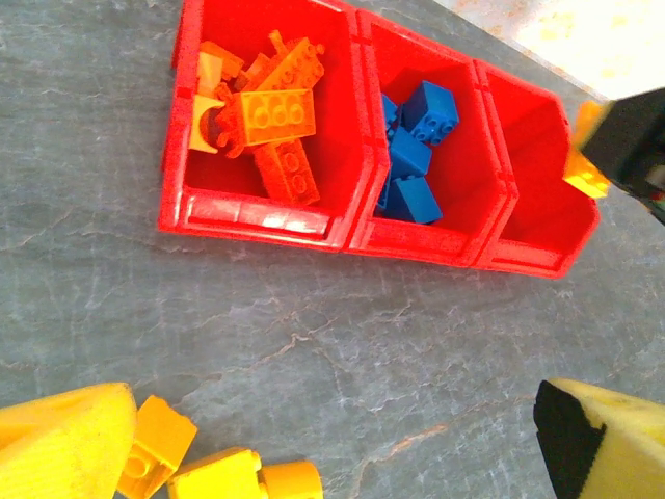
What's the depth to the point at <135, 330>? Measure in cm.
It's roughly 23.3 centimeters from the lens.
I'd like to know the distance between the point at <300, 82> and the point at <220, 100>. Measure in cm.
They're about 6.4 centimeters apart.
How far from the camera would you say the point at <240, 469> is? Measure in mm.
Somewhere near 205 millimeters.
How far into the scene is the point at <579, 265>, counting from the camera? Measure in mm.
It's 463 millimeters away.
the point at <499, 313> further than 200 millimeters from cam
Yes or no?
Yes
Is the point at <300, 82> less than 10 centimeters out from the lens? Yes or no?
No
